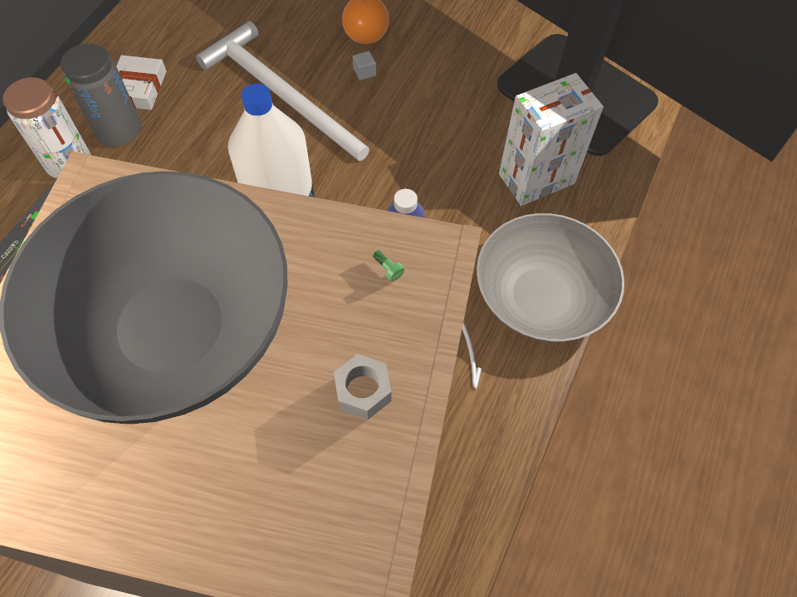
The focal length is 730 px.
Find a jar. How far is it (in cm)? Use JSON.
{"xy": [100, 94], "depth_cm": 102.1}
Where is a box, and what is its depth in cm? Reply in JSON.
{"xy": [549, 138], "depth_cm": 95.4}
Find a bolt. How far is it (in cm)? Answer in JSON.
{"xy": [389, 266], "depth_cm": 58.3}
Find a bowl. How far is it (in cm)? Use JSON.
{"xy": [144, 298], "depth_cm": 57.5}
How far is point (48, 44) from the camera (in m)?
1.24
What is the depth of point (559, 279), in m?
1.02
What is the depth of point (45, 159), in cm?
104.6
